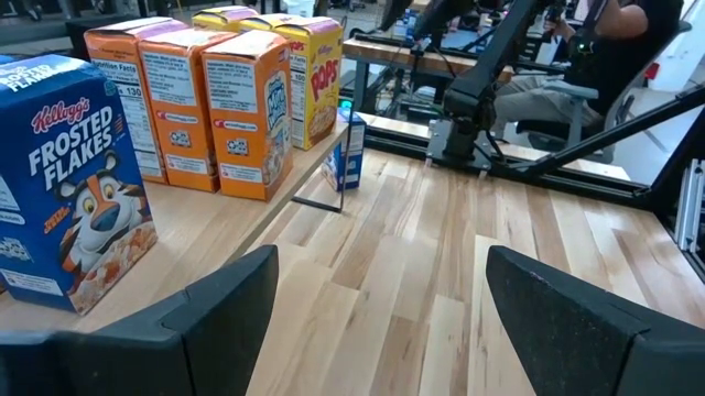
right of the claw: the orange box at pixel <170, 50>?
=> no
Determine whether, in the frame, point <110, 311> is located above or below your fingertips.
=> below
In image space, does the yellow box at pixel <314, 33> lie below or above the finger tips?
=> above
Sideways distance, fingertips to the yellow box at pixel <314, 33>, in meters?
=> left: 0.048 m
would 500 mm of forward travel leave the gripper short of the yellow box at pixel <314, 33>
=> no
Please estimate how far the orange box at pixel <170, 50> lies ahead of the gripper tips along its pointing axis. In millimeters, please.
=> 170 mm
